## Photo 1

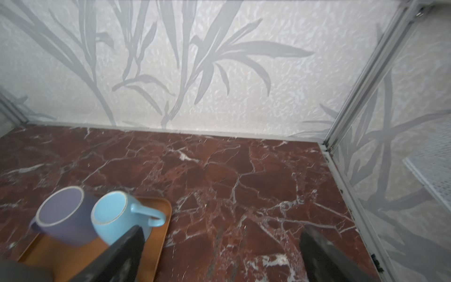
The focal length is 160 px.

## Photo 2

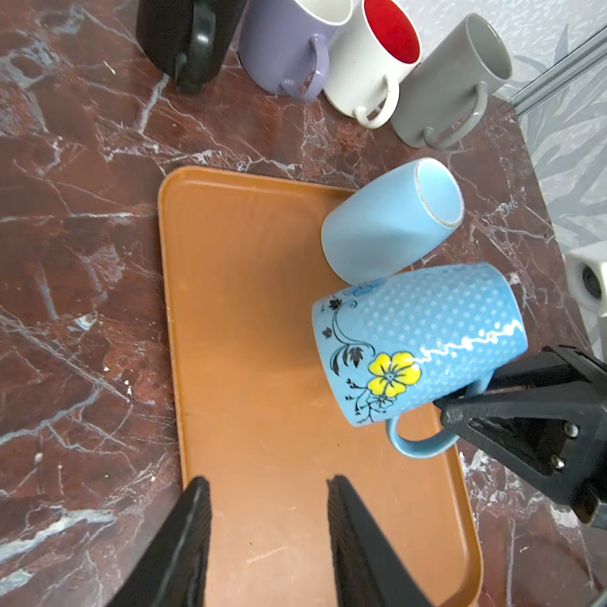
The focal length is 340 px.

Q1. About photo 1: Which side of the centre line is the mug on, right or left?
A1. left

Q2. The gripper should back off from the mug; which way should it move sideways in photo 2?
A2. left

